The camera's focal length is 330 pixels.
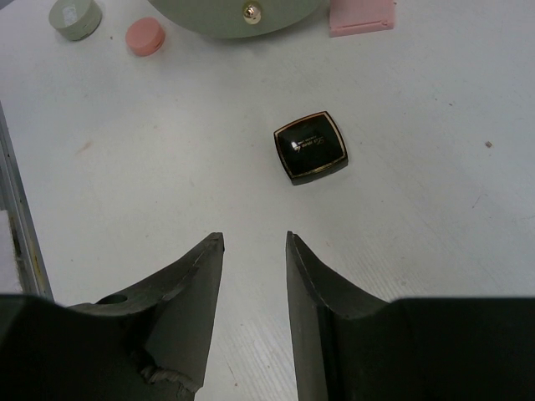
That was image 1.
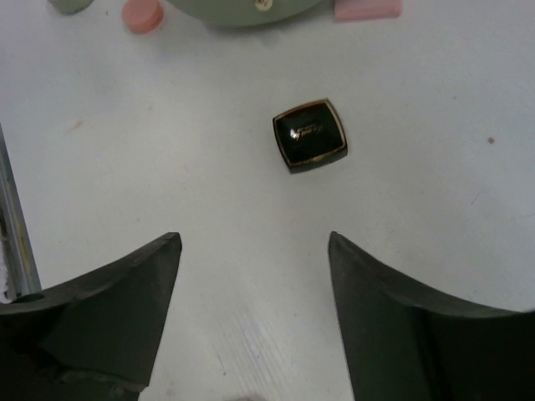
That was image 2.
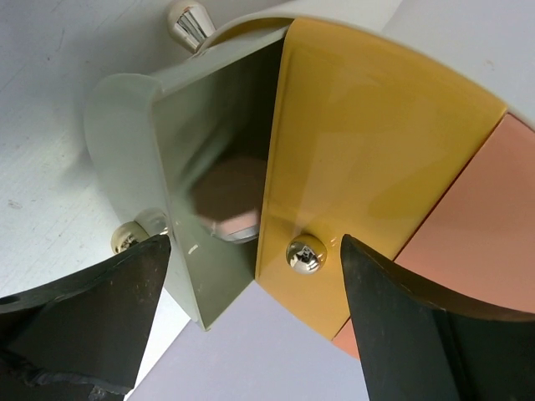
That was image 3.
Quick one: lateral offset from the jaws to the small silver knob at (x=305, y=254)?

2.7 cm right

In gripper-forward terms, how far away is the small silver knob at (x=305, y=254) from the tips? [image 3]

roughly 1.3 cm

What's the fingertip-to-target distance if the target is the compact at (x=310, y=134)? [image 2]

roughly 20.4 cm

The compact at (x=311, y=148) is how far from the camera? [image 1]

roughly 33.6 cm

